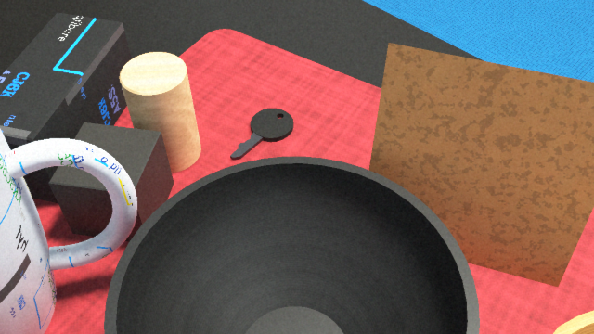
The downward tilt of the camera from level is 48 deg.
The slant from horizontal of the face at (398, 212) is 75 deg.
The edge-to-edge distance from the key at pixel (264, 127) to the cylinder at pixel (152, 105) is 0.7 in.
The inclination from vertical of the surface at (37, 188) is 0 deg.
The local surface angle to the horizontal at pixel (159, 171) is 90 deg.
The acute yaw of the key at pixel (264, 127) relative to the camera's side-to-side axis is 70 deg.
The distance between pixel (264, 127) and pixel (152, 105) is 3.0 in.
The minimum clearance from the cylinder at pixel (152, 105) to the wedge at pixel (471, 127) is 3.8 in.
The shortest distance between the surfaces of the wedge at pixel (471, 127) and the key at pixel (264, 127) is 2.5 in.
